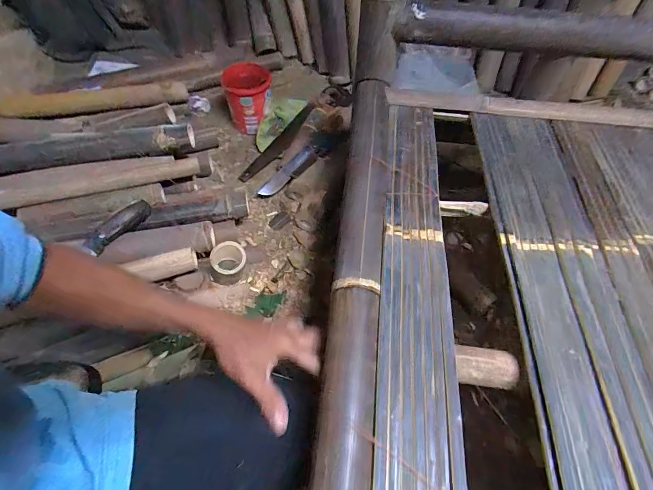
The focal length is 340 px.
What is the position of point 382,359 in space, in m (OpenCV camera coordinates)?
(0.067, 0.136, 0.404)

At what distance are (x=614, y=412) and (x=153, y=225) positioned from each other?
824mm

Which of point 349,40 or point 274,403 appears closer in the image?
point 274,403

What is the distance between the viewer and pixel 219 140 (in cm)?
100.9

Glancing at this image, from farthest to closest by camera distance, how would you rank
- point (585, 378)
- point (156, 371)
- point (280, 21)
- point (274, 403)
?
point (280, 21) → point (156, 371) → point (585, 378) → point (274, 403)

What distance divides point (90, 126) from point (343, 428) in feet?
3.270

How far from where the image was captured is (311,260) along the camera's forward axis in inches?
33.02

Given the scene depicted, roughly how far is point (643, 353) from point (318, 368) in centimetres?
39.6

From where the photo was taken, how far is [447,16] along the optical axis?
566 mm

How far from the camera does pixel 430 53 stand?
1.078m

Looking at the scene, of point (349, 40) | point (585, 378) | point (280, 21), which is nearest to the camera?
point (585, 378)

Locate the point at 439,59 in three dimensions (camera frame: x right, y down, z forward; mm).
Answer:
(365, -600, 1096)

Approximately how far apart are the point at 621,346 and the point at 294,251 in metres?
0.637

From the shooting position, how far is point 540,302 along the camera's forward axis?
423mm

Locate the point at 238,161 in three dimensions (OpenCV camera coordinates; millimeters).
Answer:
(-262, -247, 1008)

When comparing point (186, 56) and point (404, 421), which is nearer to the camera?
point (404, 421)

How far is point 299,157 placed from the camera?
0.968m

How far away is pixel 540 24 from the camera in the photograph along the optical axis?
0.597 meters

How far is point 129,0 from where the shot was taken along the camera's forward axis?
1.099 metres

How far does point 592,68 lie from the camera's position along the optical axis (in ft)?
3.975

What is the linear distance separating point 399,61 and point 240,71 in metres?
0.544

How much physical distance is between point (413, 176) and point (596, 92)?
1.291 meters
